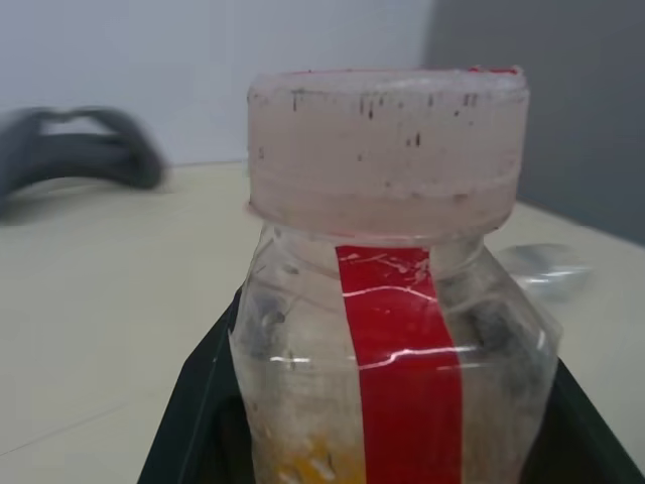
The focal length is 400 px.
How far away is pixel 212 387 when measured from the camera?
63mm

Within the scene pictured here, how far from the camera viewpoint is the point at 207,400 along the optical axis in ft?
0.200

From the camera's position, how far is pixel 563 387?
67 millimetres

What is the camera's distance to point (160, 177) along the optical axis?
1.643ft

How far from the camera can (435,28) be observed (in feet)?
2.686

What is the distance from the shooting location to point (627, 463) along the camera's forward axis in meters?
0.057

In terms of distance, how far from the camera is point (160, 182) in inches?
19.95

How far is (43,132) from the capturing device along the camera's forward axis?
355 mm
